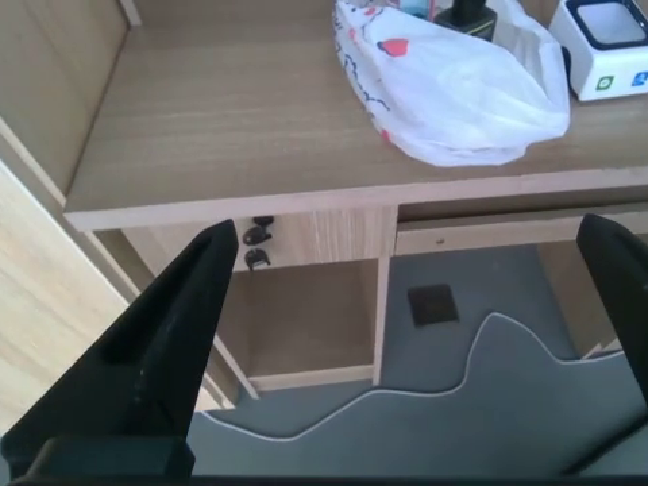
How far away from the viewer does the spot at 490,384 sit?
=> Roughly 104.2 cm.
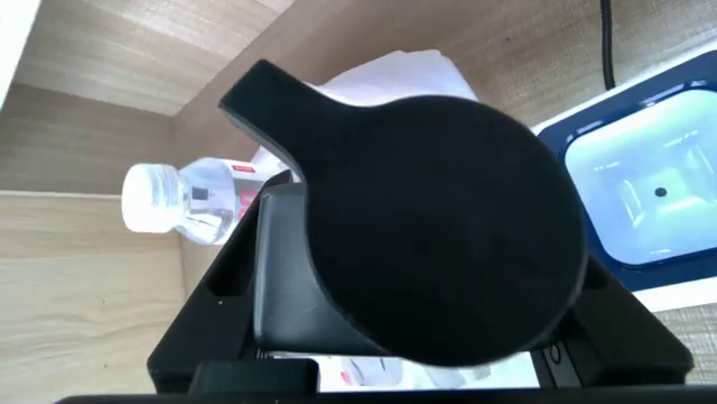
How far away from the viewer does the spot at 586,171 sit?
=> Roughly 18.2 cm.
